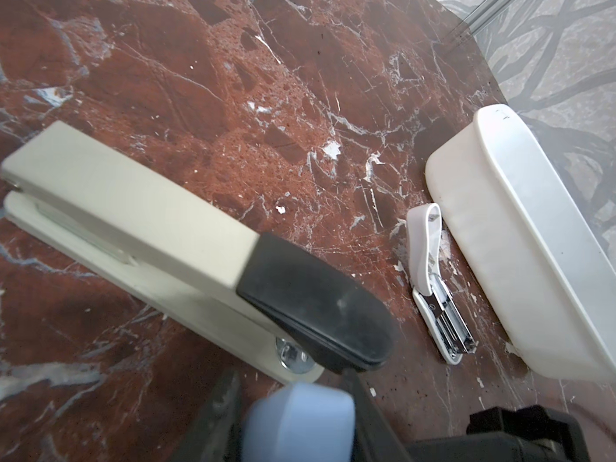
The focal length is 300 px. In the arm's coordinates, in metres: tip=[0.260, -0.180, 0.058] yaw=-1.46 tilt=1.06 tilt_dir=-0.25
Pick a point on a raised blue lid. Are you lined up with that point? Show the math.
Raised blue lid: pixel (296, 433)
Where the gripper would land if lowered straight down: (287, 387)
Error right in the image: about -0.011 m (measured parallel to the ground, though from here the point appears right of the landing spot)
Error up in the image: about -0.009 m
Image right, in the arm's axes = (cos(yaw), sin(yaw)) = (cos(-1.46), sin(-1.46)) = (0.111, -0.994)
Image up, in the arm's axes = (-sin(yaw), cos(yaw)) = (0.994, 0.111)
Move = error right * image right + error up * image up = -0.011 * (0.111, -0.994) + (-0.009) * (0.994, 0.111) = (-0.010, 0.010) m
New position = tip + move = (0.260, -0.180) + (-0.010, 0.010) = (0.250, -0.170) m
Distance to move = sqrt((-0.010)^2 + 0.010^2) = 0.014 m
Lined up (within 0.02 m)? 0.014 < 0.02, so yes
